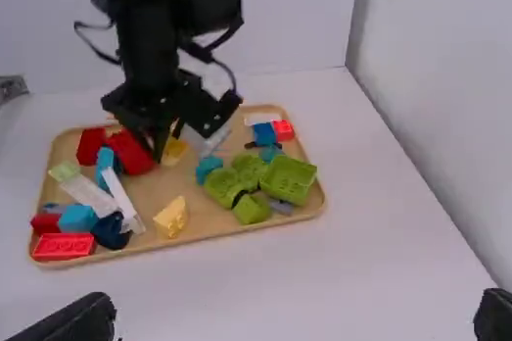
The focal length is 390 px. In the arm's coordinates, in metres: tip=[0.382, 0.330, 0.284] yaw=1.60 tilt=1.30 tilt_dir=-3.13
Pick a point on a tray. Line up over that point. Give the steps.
Tray: pixel (199, 235)
Going straight down, the gripper lands: below the picture
Gap right in the picture: about -0.104 m
Gap up in the picture: about 0.262 m
Picture right, in the arm's axes = (cos(yaw), sin(yaw)) = (cos(1.60), sin(1.60)) = (-0.029, 1.000)
Picture up, in the arm's axes = (-sin(yaw), cos(yaw)) = (-1.000, -0.029)
Move = gap right * picture right + gap up * picture up = -0.104 * (-0.029, 1.000) + 0.262 * (-1.000, -0.029) = (-0.259, -0.112) m
Goal = tip + move = (0.382, 0.330) + (-0.259, -0.112) = (0.123, 0.218) m
Length of the move = sqrt((-0.259)^2 + (-0.112)^2) = 0.282 m
Already lined up (within 0.02 m)? 0.282 >= 0.02, so no
